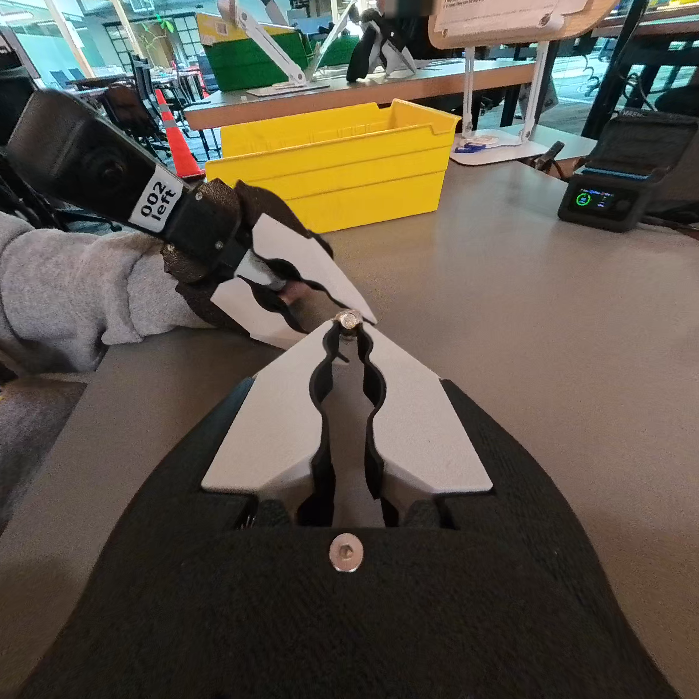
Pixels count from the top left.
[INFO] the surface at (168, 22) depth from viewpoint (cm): 475.4
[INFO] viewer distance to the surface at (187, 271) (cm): 19.9
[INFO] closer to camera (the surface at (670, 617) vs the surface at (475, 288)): surface at (670, 617)
